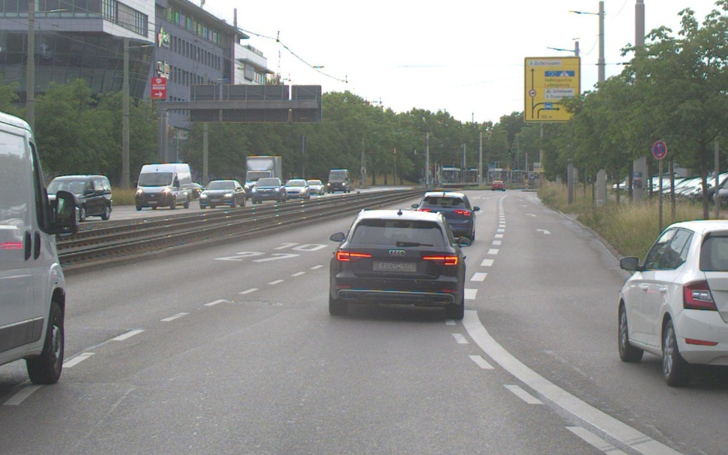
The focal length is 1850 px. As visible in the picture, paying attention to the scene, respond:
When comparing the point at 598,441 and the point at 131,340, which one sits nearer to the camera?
the point at 598,441

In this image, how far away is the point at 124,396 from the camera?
1514 centimetres

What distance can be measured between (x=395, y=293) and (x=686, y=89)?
21.1 meters

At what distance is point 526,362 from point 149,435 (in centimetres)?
727

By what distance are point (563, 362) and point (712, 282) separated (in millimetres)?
4051

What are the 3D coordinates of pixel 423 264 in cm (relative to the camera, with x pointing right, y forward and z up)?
(74, 2315, -47)

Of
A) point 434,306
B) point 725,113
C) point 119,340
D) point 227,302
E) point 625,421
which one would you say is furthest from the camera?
point 725,113

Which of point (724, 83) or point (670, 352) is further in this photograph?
point (724, 83)

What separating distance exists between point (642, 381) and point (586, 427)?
4.00m

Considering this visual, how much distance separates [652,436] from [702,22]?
3061 cm

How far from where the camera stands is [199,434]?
42.3 ft

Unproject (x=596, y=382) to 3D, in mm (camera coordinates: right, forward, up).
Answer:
(2161, 17308, -1435)

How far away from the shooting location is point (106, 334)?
21.8 metres

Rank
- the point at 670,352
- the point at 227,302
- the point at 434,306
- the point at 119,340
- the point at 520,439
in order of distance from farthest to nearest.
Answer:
the point at 227,302 > the point at 434,306 > the point at 119,340 > the point at 670,352 > the point at 520,439

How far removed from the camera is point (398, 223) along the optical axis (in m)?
23.2

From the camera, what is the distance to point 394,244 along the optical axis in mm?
23251

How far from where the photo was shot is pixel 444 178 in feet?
75.3

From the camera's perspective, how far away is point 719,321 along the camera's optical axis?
49.0 feet

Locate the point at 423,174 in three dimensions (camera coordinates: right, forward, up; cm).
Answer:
(74, 2305, 66)

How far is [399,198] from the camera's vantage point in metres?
23.1

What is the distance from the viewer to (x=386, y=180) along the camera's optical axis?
75.6 feet

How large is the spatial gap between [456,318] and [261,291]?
8288 mm

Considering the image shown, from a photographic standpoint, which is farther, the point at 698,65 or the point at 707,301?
the point at 698,65
